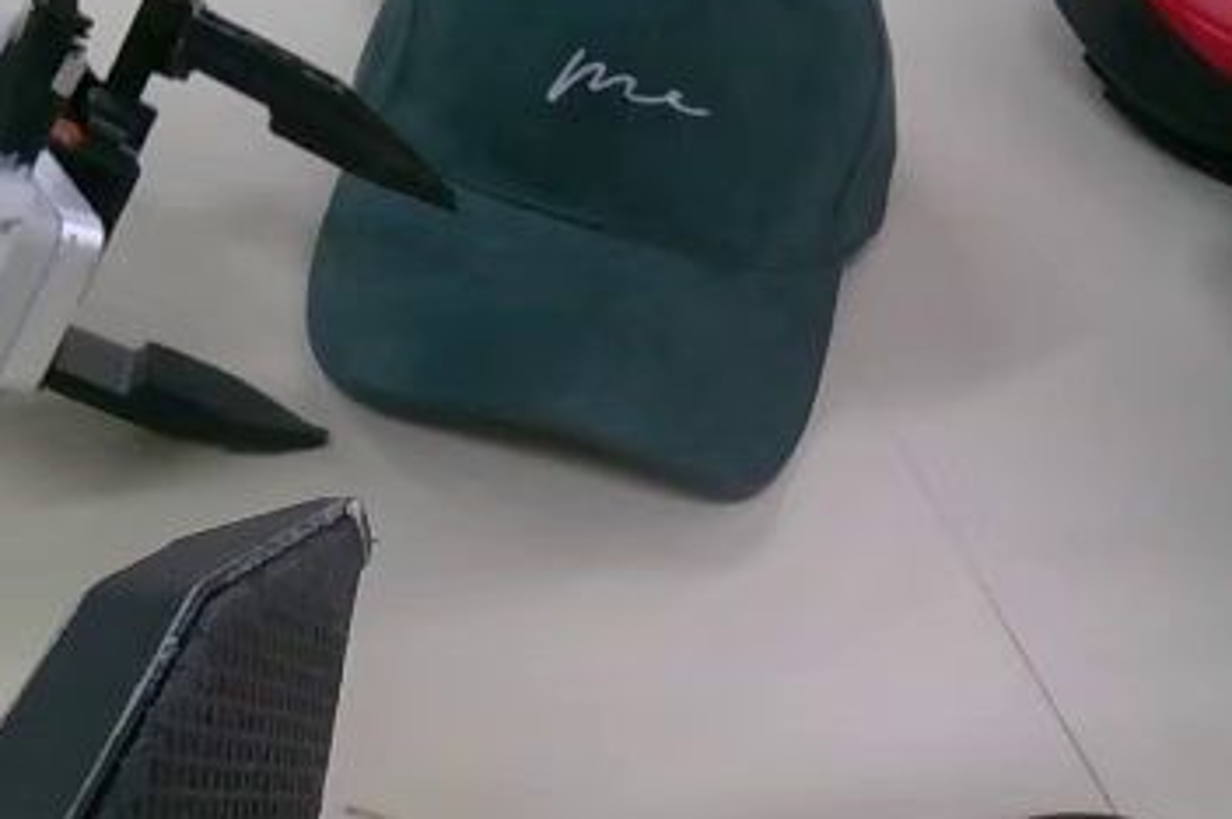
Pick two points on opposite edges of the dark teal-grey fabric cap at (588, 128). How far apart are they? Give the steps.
Actual span ≈ 19.2 cm
Endpoints: (362, 70), (884, 205)
Span in pixels = √((884 - 362)² + (205 - 70)²) = 539 px
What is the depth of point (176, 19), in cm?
32.2
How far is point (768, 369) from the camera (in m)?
0.431
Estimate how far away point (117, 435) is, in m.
0.356
